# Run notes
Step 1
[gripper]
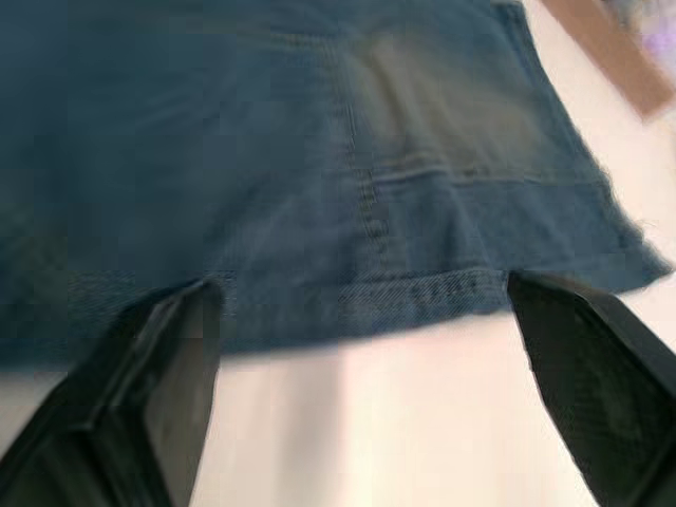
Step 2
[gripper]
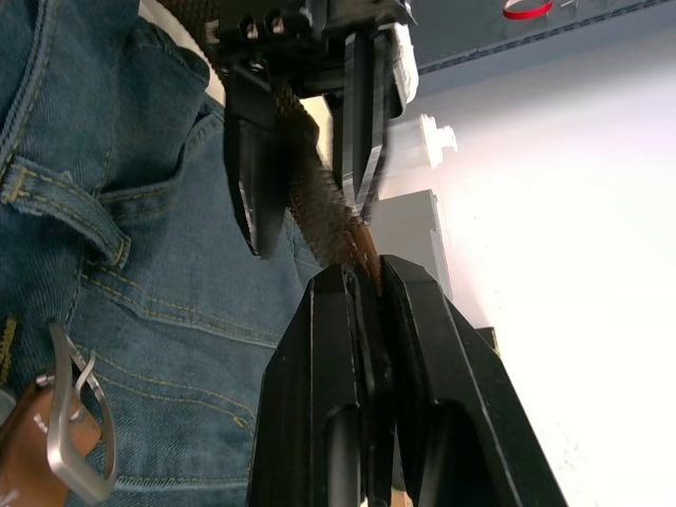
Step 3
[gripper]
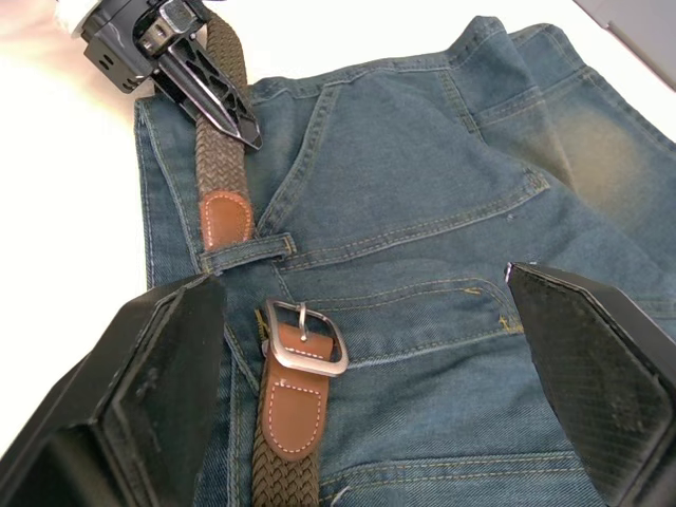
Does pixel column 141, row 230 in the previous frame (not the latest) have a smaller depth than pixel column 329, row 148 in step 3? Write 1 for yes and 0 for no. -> 1
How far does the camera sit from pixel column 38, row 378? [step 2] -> 12.7 cm
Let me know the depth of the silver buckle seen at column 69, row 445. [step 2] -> 11.0 cm
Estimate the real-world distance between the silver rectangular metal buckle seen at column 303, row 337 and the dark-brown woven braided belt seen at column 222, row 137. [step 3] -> 12.7 cm
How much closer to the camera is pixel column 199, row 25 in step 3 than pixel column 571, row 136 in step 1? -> 9.6 cm
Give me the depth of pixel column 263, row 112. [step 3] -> 28.7 cm
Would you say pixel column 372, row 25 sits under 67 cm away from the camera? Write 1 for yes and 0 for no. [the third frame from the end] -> 1
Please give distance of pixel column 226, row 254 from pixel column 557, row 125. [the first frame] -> 28.7 cm
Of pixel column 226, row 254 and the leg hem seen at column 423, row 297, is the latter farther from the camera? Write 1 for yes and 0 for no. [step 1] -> 1
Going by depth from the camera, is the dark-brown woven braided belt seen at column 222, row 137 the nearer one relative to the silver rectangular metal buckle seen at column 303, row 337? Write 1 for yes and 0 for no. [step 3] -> 0
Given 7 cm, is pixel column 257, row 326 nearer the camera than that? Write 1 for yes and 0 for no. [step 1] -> 0
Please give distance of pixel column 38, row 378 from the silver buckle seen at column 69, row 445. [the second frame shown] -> 2.9 cm
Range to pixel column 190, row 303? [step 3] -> 7.9 cm
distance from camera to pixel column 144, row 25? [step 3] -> 20.9 cm
